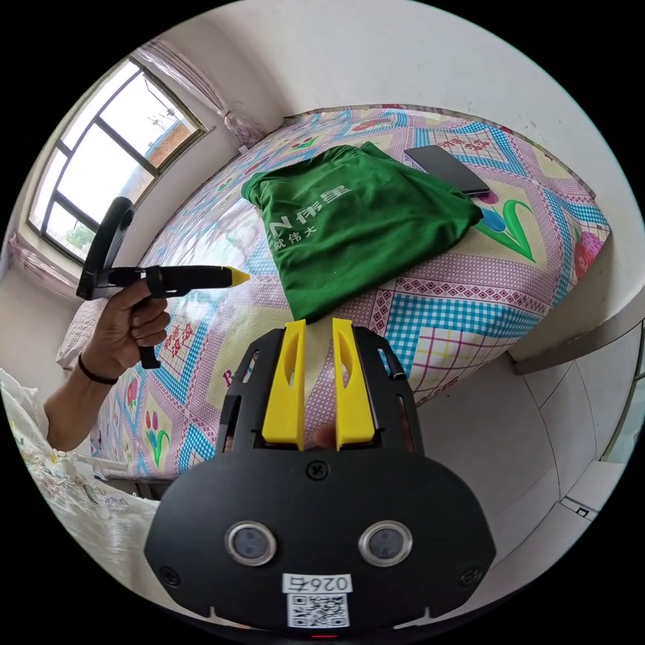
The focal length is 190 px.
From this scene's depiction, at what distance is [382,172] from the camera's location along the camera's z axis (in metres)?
0.24

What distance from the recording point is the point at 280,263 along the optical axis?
10.79 inches

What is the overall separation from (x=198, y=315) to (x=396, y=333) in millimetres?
402

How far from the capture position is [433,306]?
20.2 cm

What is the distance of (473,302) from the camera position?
18.2 cm

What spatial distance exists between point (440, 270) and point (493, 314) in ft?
0.28

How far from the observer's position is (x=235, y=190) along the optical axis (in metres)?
0.63

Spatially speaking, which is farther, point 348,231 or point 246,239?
point 246,239

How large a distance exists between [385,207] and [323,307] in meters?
0.18

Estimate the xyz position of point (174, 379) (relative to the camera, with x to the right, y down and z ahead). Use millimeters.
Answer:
(-343, 120, 340)

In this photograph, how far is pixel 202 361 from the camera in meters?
0.31

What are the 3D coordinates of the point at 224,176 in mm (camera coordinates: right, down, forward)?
(-725, -1078, 989)

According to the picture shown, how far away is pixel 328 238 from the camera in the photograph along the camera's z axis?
0.864 feet

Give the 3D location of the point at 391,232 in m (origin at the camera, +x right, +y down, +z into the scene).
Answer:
(0.089, -0.126, 0.226)

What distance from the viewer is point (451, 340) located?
0.590 feet

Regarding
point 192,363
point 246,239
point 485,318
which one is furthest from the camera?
point 246,239

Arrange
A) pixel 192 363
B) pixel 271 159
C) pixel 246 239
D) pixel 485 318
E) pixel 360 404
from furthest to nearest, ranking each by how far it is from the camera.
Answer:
pixel 271 159, pixel 246 239, pixel 192 363, pixel 485 318, pixel 360 404

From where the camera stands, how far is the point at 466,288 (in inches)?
7.52

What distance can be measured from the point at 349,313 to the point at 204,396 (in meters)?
0.29

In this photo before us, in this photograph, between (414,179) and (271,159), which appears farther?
(271,159)

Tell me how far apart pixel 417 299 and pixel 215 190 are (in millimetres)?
1304

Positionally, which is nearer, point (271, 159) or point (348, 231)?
point (348, 231)

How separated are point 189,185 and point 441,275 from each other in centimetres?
226.4
